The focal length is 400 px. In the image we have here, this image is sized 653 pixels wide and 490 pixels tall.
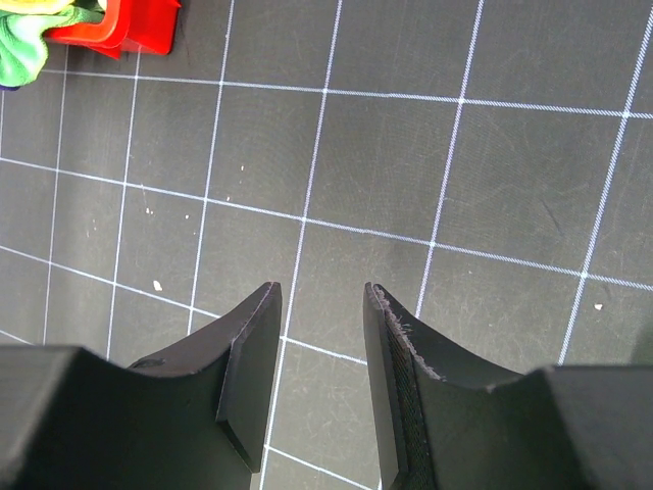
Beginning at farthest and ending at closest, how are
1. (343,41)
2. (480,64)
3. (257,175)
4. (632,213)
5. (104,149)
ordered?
1. (104,149)
2. (257,175)
3. (343,41)
4. (480,64)
5. (632,213)

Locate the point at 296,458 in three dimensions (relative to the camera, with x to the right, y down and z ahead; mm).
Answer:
(-29, 195, 362)

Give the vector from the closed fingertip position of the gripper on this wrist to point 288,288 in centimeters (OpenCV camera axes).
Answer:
(-3.2, 2.1, 20.4)

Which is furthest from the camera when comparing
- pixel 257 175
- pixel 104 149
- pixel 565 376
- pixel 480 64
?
pixel 104 149

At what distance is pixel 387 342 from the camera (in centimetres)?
9.8

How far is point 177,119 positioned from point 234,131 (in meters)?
0.067

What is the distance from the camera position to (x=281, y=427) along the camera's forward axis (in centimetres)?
36.6

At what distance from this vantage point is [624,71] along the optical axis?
10.08 inches

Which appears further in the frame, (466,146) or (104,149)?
(104,149)

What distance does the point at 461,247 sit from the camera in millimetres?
299

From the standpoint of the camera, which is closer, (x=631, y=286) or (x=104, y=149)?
(x=631, y=286)

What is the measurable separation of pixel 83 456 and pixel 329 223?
0.303 metres

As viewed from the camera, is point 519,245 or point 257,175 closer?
point 519,245

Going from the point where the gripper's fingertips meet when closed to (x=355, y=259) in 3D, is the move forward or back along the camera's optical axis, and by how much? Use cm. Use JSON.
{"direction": "forward", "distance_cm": 18.0}

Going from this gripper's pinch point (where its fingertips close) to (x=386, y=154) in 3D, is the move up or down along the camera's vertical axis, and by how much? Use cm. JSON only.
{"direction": "up", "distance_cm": 8.9}

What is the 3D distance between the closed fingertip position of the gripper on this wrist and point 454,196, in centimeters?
18.6

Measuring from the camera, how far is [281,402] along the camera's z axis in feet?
1.195

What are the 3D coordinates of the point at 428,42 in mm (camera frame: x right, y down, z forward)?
(75, -152, 298)

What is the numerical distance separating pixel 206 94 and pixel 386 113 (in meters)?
0.174

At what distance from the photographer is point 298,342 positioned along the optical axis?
35.4cm

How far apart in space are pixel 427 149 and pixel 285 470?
1.019 ft

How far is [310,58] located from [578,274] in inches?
10.36

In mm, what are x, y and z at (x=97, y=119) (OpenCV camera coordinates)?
(-246, -133, 422)

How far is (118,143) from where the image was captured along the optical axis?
41.4 centimetres

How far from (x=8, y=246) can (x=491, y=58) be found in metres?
0.569

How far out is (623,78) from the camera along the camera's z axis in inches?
10.10

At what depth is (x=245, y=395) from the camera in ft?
0.280
